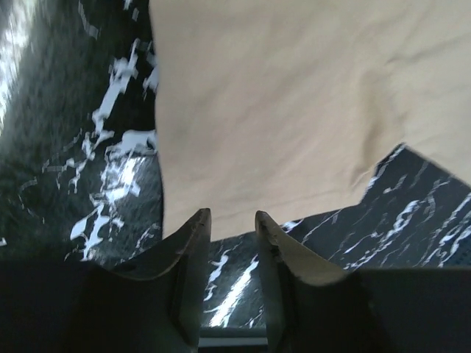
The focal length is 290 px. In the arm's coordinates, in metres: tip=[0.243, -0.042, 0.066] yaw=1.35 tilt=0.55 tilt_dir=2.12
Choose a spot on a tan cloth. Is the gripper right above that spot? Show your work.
Tan cloth: at (285, 97)
Where the gripper would land: (202, 174)
Error right in the picture ≈ 0.057 m
Error up in the picture ≈ 0.047 m
Picture right, in the arm's axes = (cos(yaw), sin(yaw)) = (cos(1.35), sin(1.35)) = (0.219, 0.976)
Picture up, in the arm's axes = (-sin(yaw), cos(yaw)) = (-0.976, 0.219)
Move = error right * picture right + error up * picture up = 0.057 * (0.219, 0.976) + 0.047 * (-0.976, 0.219) = (-0.033, 0.066) m
New position = tip + move = (0.243, -0.042) + (-0.033, 0.066) = (0.210, 0.024) m
Distance to move = sqrt((-0.033)^2 + 0.066^2) = 0.074 m
Lined up (within 0.02 m)? 0.074 >= 0.02, so no
